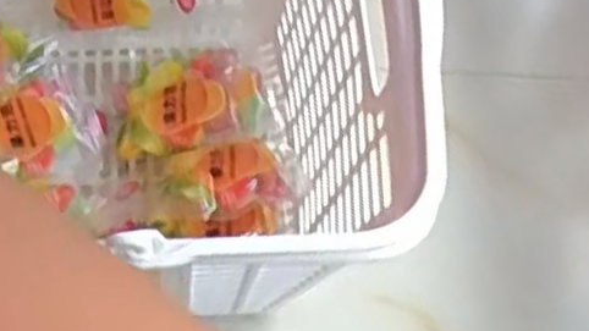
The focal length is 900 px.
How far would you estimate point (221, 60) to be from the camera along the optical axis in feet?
2.102

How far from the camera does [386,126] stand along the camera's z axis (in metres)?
0.465

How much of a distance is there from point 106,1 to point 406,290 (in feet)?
0.940

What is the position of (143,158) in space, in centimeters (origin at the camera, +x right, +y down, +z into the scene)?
(-10.3, -0.5, 61.8)

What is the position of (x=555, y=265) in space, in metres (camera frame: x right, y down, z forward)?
(0.176, 0.068, 0.671)

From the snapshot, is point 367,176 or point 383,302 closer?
point 367,176

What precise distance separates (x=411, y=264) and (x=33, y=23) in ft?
1.086

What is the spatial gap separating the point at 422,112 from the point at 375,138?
4.7 centimetres

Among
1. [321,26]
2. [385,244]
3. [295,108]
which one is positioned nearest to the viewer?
[385,244]

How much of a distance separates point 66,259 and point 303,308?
1.370ft

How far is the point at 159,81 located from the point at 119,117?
0.139ft

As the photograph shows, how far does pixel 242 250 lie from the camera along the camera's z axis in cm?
39.8

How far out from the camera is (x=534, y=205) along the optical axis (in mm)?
680

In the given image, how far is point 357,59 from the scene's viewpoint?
1.699 ft

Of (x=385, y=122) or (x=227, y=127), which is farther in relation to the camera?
(x=227, y=127)

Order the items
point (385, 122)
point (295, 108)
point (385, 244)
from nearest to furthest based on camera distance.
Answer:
point (385, 244), point (385, 122), point (295, 108)

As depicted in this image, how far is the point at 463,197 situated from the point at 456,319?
0.085 m

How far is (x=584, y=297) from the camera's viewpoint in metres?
0.666

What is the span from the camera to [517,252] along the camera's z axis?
26.40 inches

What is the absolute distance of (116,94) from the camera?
0.645 m

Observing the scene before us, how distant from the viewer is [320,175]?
0.571 m

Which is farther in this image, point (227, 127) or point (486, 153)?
point (486, 153)

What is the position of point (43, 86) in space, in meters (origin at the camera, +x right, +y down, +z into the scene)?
(-0.178, -0.056, 0.627)
